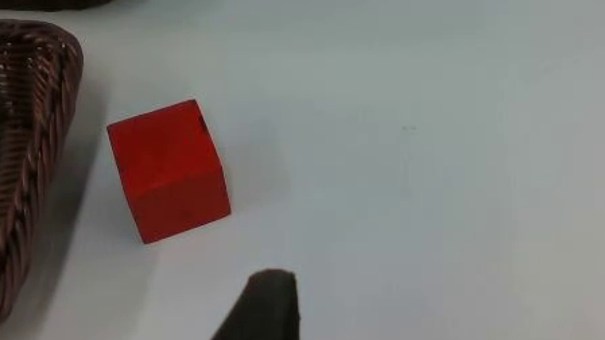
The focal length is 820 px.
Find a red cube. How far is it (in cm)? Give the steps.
Position in the image: (170, 170)
Opposite edges: (151, 112), (190, 230)
Size in the image = sqrt((190 - 151)^2 + (230 - 112)^2) = 124 px
Physical size ≈ 6.7 cm
Distance from the camera = focal length * physical size / size in the image = 820 * 6.7 / 124 = 44.3 cm
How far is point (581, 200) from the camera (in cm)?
44.8
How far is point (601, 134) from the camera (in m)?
0.477
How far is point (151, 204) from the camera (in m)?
0.414
